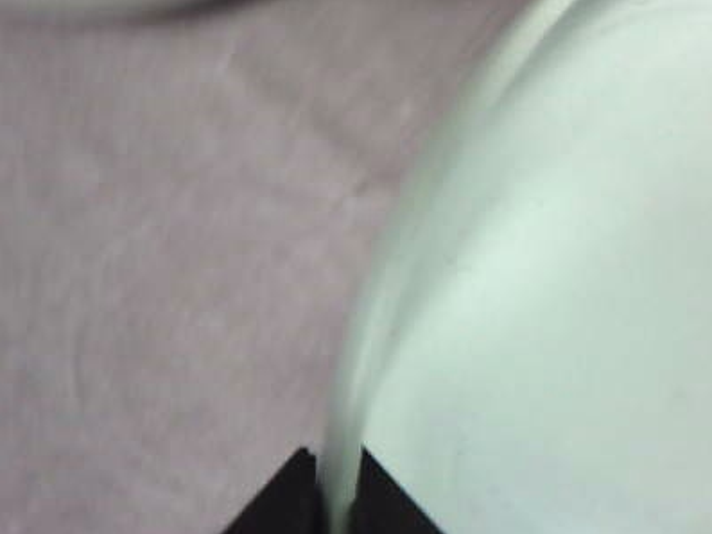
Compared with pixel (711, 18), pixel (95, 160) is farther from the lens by 17.4 centimeters.
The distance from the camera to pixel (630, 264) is 15.4 centimeters.
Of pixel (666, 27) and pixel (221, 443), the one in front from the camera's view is pixel (666, 27).
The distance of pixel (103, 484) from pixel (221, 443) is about 5.0 centimeters.
